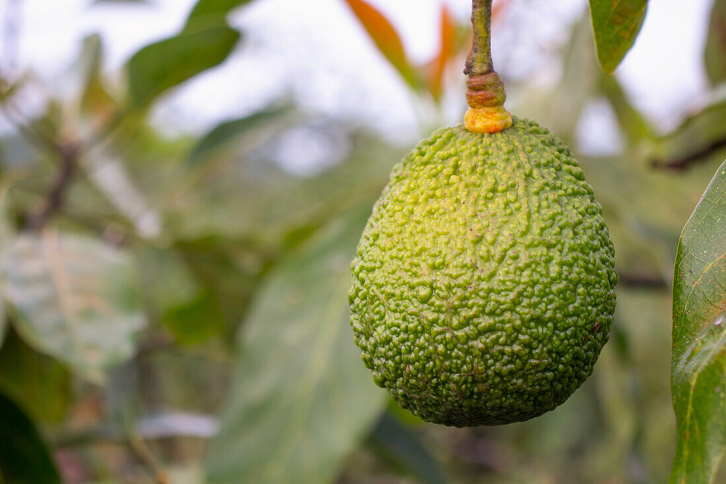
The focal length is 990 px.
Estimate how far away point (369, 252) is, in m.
0.307
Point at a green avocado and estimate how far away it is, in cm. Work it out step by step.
Pixel: (484, 276)
Endpoints: (455, 425), (514, 120)
Size in pixels = √((514 − 455)² + (425 − 120)²) = 311 px
True size ≈ 9.3 cm
Distance = focal length × true size / size in pixels = 990 × 9.3 / 311 = 29.6 cm
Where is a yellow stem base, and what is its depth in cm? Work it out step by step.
Pixel: (487, 120)
Endpoints: (464, 121), (511, 118)
Size in pixels = √((511 − 464)² + (121 − 118)²) = 47 px
True size ≈ 1.5 cm
Distance = focal length × true size / size in pixels = 990 × 1.5 / 47 = 31.6 cm
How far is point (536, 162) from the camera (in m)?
0.304
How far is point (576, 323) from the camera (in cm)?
29.1
